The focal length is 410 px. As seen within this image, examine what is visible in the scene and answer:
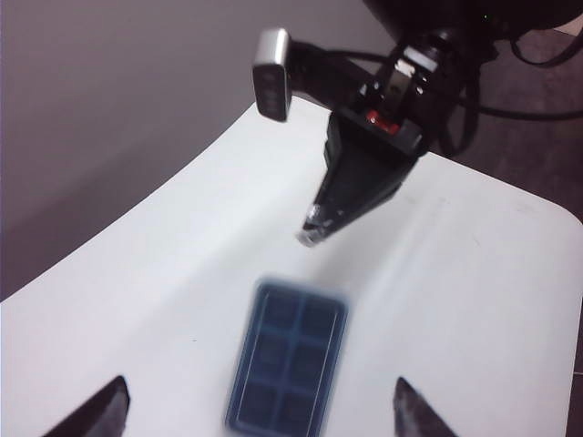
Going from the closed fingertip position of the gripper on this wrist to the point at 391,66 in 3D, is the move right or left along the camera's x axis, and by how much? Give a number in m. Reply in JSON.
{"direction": "right", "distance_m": 0.063}

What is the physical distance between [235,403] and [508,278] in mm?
292

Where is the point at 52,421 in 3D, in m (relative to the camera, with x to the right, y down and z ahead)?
(-0.169, 0.138, 0.283)

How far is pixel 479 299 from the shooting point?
394mm

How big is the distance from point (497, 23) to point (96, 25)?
1.944ft

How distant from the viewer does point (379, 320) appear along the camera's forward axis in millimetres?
366

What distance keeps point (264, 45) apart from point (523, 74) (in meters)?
2.46

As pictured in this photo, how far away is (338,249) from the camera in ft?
1.37

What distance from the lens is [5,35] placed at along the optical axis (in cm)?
53.4

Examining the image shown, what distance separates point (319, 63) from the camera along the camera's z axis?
0.27 m

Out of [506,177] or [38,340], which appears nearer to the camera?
[38,340]

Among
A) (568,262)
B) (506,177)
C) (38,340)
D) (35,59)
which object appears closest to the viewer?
(38,340)

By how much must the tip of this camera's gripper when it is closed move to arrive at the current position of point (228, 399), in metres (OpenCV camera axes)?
(-0.043, 0.094, 0.209)

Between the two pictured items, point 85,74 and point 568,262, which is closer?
point 568,262

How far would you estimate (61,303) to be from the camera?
13.71 inches

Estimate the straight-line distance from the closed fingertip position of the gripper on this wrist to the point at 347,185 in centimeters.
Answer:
17.1

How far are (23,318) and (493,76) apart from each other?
2.41 m

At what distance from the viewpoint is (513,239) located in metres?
0.46

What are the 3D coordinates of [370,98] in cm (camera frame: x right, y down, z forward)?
(4.3, -7.3, 25.0)

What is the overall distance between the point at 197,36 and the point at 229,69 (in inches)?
4.88

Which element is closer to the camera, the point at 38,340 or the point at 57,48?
the point at 38,340

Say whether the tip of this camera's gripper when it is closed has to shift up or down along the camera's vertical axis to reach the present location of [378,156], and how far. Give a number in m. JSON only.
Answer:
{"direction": "up", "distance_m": 0.077}

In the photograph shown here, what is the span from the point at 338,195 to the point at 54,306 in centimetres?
26.2

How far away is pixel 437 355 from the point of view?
1.148ft

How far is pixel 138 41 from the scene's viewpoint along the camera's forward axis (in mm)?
707

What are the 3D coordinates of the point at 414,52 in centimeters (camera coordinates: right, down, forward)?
(7.0, -10.1, 25.0)

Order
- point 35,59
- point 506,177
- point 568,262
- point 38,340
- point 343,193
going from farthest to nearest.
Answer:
point 506,177, point 35,59, point 568,262, point 38,340, point 343,193
